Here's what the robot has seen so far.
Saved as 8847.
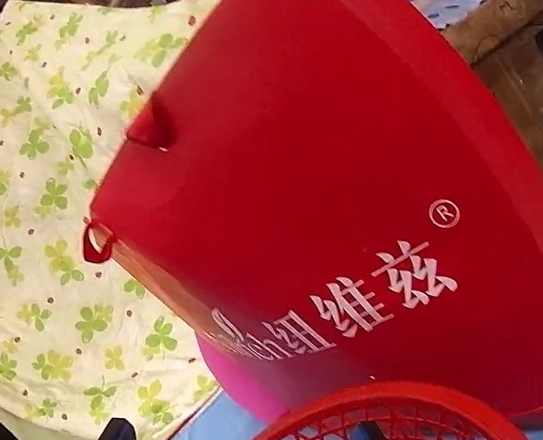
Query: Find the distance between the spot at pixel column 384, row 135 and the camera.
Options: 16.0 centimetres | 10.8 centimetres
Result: 16.0 centimetres
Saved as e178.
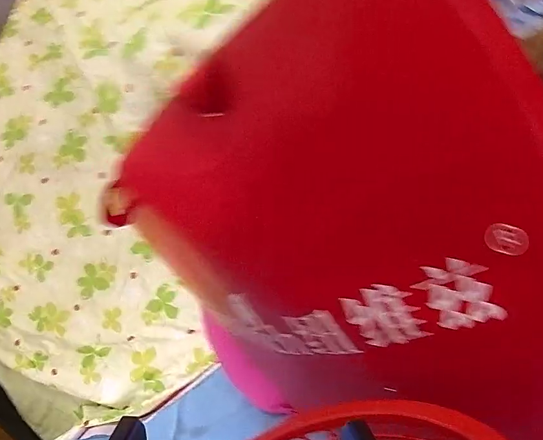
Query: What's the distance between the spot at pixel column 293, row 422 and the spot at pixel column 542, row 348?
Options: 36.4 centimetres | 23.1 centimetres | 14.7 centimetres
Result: 14.7 centimetres
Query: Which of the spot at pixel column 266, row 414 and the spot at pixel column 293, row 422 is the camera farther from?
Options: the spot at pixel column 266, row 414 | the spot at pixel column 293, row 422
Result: the spot at pixel column 266, row 414
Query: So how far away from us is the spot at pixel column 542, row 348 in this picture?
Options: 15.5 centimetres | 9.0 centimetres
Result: 15.5 centimetres
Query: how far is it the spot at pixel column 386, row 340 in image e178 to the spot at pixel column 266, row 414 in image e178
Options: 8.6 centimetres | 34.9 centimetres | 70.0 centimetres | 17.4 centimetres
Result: 34.9 centimetres
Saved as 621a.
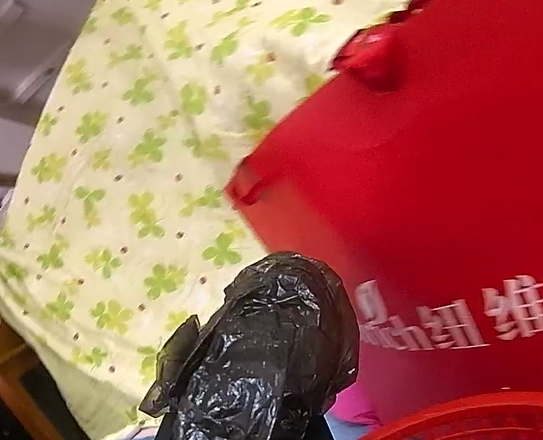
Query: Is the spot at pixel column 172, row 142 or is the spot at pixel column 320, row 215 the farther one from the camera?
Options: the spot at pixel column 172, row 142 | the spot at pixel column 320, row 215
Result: the spot at pixel column 172, row 142
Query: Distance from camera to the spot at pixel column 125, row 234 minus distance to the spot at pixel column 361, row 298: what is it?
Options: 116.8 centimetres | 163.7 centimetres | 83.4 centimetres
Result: 83.4 centimetres
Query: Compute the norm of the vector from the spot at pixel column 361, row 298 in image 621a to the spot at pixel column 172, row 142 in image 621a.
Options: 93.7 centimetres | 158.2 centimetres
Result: 93.7 centimetres
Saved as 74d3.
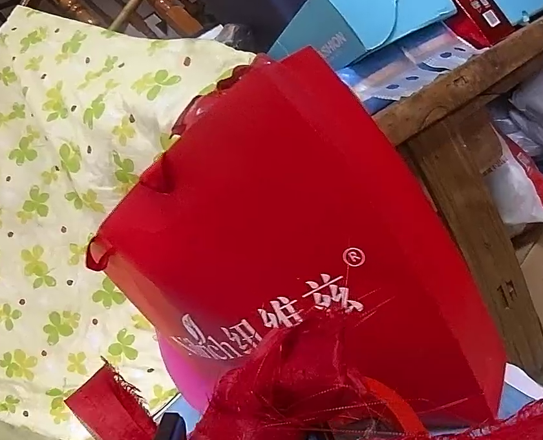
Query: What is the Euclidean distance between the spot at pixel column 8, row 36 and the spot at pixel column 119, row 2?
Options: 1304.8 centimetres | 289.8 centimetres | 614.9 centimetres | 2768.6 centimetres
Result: 289.8 centimetres
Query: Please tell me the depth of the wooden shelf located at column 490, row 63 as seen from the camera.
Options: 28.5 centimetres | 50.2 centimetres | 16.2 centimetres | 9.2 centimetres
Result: 50.2 centimetres
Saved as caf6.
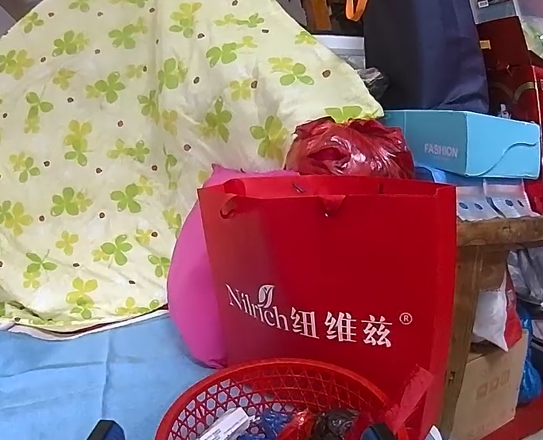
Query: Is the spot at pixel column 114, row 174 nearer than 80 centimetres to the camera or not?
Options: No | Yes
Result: No
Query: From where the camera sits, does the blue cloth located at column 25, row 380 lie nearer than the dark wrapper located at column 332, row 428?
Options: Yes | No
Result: No
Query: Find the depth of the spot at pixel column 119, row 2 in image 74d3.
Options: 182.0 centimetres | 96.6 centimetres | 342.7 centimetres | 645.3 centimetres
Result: 342.7 centimetres
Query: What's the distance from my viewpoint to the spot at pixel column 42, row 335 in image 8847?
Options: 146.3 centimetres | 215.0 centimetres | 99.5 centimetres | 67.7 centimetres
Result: 99.5 centimetres
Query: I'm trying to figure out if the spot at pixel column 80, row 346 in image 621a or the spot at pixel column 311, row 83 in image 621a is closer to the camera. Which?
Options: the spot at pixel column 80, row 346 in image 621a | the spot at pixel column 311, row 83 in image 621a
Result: the spot at pixel column 311, row 83 in image 621a
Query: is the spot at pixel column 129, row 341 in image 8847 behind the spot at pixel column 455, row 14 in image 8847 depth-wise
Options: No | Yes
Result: Yes
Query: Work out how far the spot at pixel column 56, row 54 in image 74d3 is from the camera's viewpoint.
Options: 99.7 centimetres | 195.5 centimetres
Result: 99.7 centimetres
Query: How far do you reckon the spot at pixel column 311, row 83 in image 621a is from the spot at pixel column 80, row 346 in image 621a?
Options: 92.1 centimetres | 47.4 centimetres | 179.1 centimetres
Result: 92.1 centimetres
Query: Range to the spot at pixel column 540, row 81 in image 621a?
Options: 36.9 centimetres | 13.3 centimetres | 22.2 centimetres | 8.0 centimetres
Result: 13.3 centimetres
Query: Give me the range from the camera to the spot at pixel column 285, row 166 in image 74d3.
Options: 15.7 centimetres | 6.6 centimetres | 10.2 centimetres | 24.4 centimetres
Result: 24.4 centimetres
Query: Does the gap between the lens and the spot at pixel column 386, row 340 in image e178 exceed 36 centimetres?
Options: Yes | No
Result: No
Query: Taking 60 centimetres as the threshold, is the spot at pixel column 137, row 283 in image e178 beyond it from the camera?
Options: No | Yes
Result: Yes
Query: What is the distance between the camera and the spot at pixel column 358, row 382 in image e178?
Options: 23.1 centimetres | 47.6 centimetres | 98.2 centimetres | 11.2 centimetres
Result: 23.1 centimetres
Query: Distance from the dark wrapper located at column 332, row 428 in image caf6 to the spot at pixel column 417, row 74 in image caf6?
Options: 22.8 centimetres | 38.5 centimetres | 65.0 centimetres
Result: 65.0 centimetres
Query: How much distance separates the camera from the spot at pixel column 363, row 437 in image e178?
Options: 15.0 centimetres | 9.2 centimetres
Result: 9.2 centimetres
